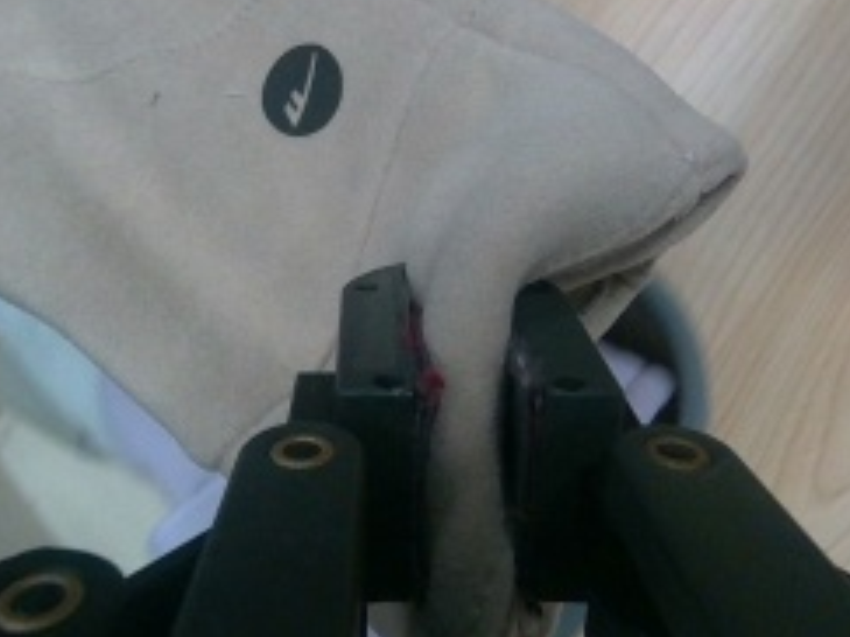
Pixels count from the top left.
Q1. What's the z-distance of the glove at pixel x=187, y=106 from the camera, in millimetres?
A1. It's about 134 millimetres away.

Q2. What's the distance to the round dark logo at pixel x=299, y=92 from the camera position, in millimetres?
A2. It's 133 millimetres away.

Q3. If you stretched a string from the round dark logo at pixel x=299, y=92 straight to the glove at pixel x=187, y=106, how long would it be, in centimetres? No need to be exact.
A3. Roughly 2 centimetres in a straight line.

